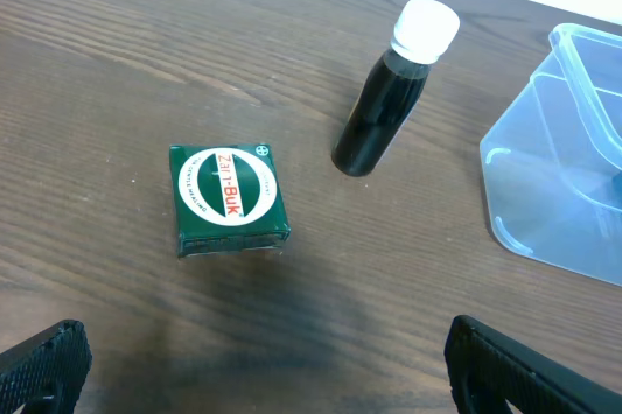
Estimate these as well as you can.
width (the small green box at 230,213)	2.3 in.
